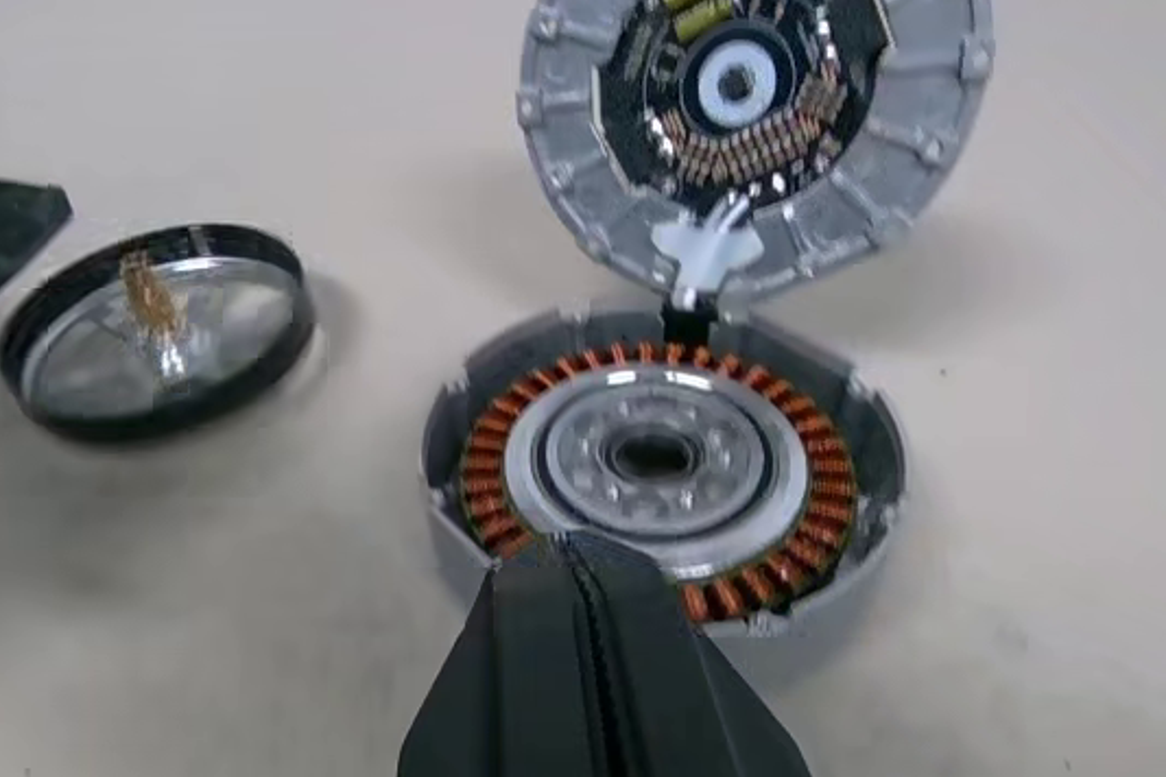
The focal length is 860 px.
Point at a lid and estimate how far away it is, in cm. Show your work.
Location: (745, 112)
Endpoints: (520, 122), (972, 122)
Span in pixels = 972 - 520 = 452 px
Actual span ≈ 8.9 cm
Distance from the camera = focal length * actual span / span in pixels = 860 * 8.9 / 452 = 16.9 cm
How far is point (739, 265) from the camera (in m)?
0.19
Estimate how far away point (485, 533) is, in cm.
16.1
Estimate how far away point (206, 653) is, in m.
0.17
